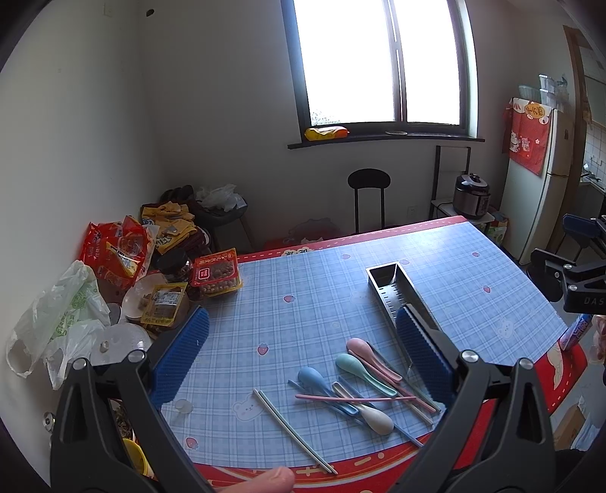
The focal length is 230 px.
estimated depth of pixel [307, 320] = 53.8 cm
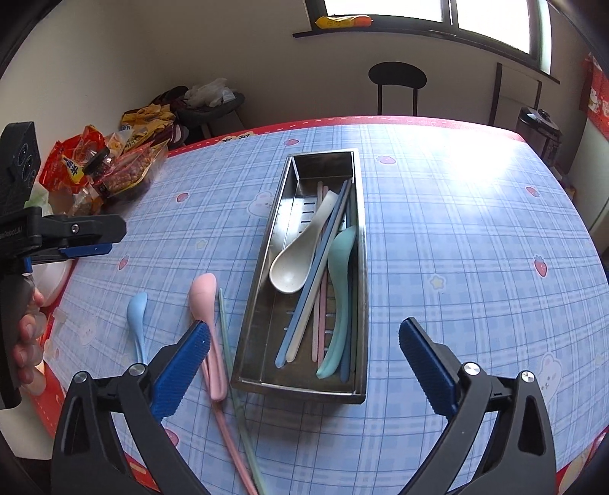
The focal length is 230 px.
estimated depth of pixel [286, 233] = 26.7 cm
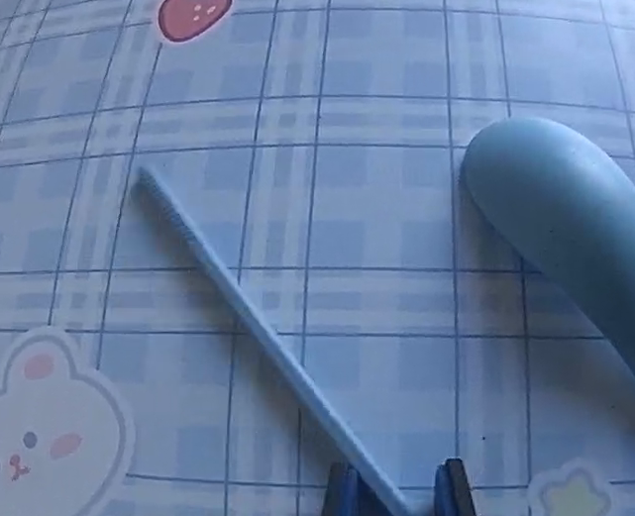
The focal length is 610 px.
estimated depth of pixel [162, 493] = 12.7 cm
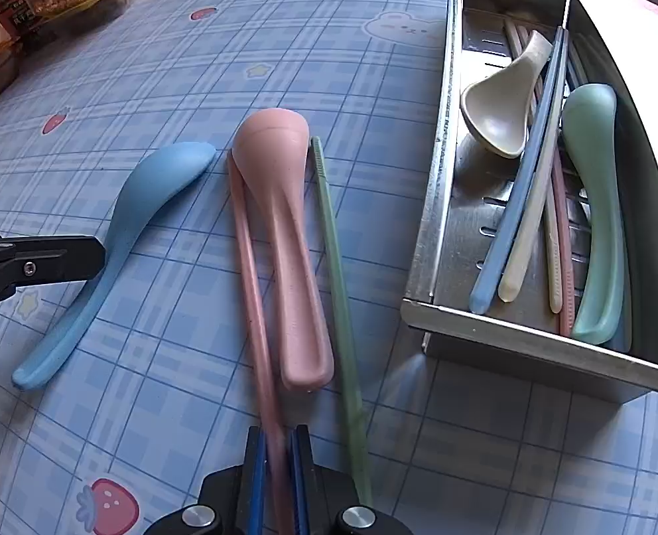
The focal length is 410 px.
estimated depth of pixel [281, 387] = 13.3 cm
